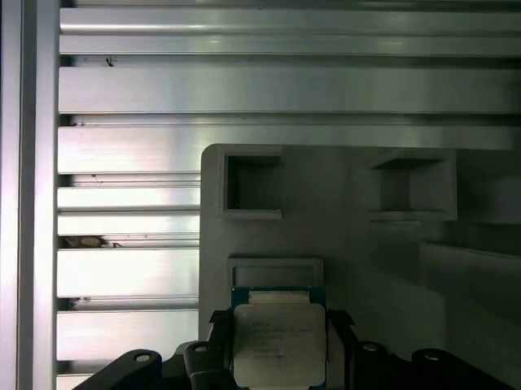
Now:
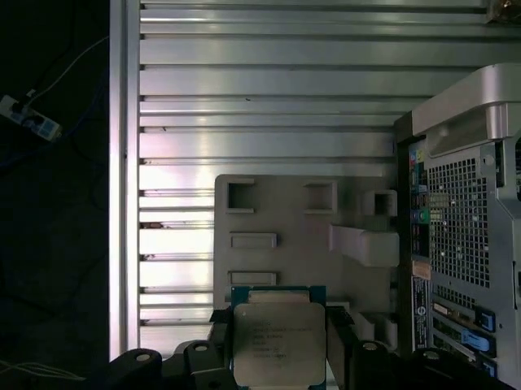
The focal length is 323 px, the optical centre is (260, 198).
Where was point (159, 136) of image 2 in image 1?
[97, 71]
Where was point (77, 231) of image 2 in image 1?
hidden
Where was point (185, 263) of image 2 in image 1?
[145, 313]
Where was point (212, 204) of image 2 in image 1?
[196, 202]
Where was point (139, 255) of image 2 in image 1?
[57, 298]
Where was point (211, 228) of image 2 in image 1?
[194, 247]
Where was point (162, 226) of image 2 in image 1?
[104, 243]
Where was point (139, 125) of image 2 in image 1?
[59, 52]
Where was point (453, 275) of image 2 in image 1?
out of view
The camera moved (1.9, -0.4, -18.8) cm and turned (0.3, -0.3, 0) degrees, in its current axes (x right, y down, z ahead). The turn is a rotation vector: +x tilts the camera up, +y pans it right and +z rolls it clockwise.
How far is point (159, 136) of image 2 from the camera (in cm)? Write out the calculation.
Match in image 1: (97, 71)
Lens distortion: small
With the camera's turn undone = (97, 71) rotated by (-0.3, 0.3, 0) degrees = (99, 73)
Shift in y = 73 - 136 = -63 px
Pixels from centre = 73 - 198 = -125 px
Depth = (focal length × move down - pixels from centre × move ahead) / shift = (323 × (-0.4) - (-125) × (-18.8)) / (-63) = (-129.2 - 2350) / (-63) = -2479.2 / (-63) = 39.4 cm
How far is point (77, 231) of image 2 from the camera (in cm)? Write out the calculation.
Match in image 1: hidden, so can't triangulate
Depth by eye ≈ 119.0 cm
